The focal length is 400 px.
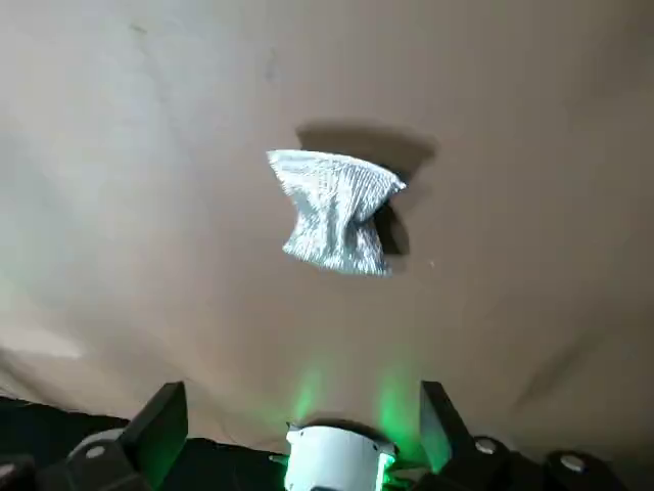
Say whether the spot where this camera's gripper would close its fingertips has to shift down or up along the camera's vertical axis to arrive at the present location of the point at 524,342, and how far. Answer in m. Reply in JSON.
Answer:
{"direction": "down", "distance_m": 0.044}

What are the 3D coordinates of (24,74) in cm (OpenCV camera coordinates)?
(-24.1, -13.7, 31.2)

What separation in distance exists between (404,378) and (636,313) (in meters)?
0.262

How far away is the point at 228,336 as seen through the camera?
1.731 feet

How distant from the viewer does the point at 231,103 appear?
0.957 feet

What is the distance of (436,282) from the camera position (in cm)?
37.6

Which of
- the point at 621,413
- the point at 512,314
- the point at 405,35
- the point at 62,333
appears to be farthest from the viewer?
the point at 62,333

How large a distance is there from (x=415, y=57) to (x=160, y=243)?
31.6 cm

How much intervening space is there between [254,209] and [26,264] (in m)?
0.365

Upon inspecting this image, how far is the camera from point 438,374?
0.486 m

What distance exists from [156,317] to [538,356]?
471mm

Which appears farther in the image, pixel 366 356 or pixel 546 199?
pixel 366 356

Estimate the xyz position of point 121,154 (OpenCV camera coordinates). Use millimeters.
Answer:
(-184, -82, 349)

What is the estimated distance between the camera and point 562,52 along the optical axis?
0.225 meters

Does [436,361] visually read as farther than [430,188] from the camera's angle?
Yes

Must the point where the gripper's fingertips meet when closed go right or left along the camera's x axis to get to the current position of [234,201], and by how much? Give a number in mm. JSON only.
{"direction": "left", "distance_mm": 76}

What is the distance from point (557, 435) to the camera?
1.727 feet

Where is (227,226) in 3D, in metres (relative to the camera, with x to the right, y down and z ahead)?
(-0.098, -0.020, 0.383)

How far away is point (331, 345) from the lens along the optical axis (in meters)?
0.489

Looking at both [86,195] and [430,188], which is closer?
[430,188]

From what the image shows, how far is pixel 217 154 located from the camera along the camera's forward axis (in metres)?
0.326

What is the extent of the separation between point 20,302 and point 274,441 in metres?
0.498

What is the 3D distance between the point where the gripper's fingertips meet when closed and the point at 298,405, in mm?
518

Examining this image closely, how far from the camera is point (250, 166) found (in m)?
0.327

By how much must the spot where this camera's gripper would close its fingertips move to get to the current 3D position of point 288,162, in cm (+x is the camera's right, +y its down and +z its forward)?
(-2.1, -11.8, 14.1)

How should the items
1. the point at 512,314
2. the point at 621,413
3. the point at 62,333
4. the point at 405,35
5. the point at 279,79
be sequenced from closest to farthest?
the point at 405,35
the point at 279,79
the point at 512,314
the point at 621,413
the point at 62,333

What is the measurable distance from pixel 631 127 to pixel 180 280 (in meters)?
0.438
